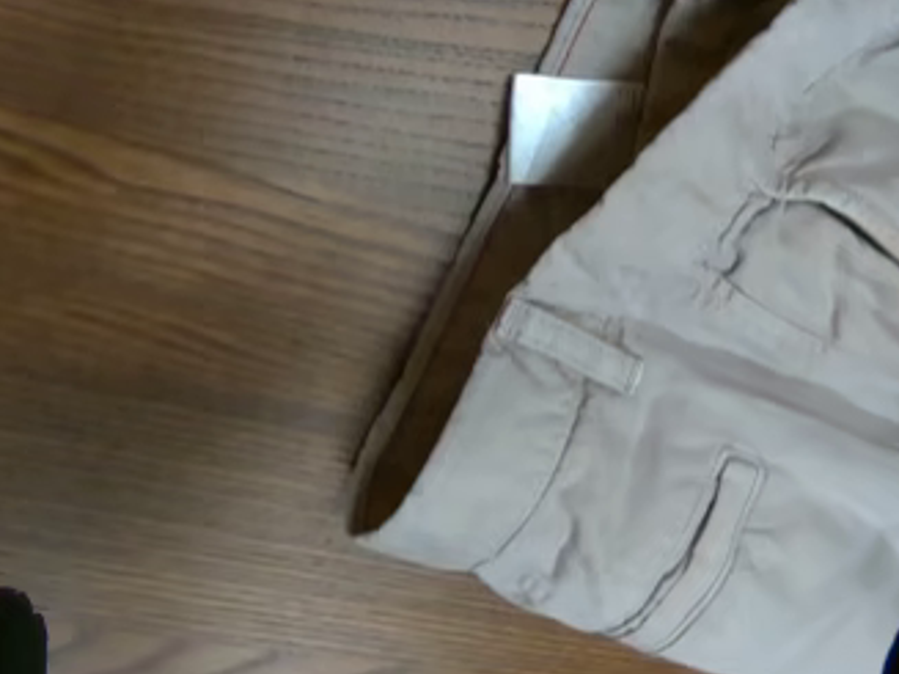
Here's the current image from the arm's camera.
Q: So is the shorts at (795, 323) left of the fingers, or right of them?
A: right
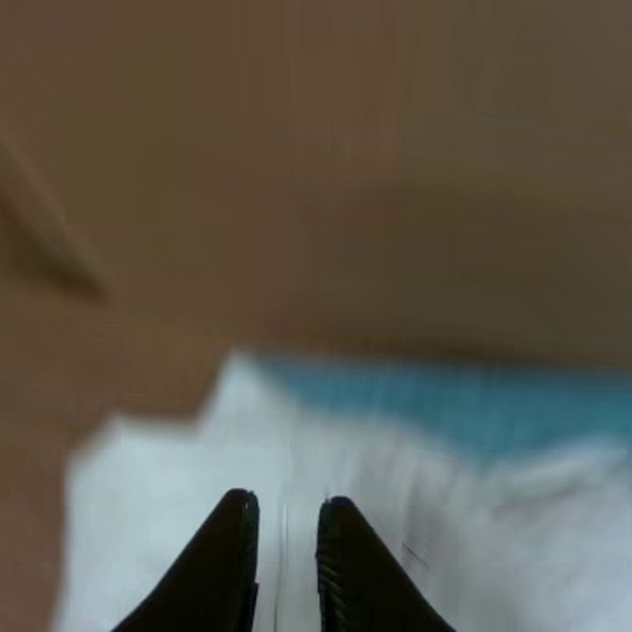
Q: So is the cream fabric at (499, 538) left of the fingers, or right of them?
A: right
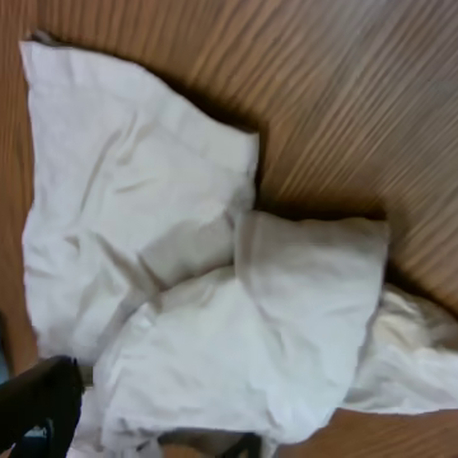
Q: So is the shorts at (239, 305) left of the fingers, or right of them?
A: left
